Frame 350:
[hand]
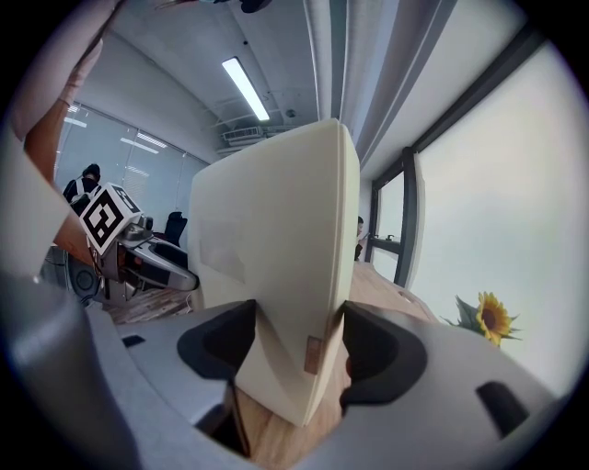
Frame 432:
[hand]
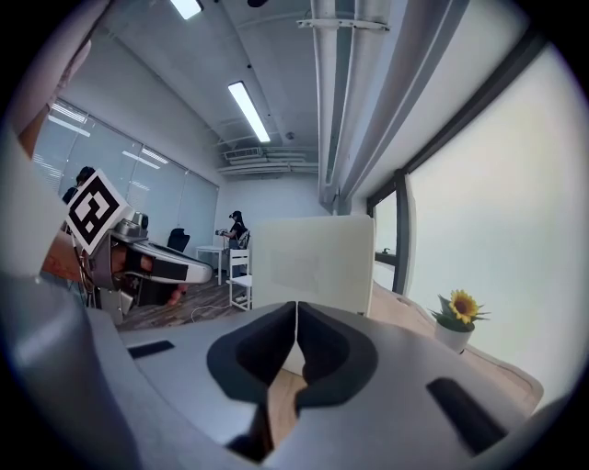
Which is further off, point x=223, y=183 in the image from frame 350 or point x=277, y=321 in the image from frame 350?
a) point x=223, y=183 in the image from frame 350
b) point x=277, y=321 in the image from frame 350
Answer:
a)
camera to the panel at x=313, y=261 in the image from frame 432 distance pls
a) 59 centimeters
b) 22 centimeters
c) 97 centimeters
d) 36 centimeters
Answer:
b)
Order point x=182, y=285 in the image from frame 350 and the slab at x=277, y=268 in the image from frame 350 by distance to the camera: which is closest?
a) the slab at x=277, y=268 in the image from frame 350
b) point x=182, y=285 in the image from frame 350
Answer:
a)
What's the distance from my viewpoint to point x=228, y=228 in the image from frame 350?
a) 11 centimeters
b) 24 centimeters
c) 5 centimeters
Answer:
a)
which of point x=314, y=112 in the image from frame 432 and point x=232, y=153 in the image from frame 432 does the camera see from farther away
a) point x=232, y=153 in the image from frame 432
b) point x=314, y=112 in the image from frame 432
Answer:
a)
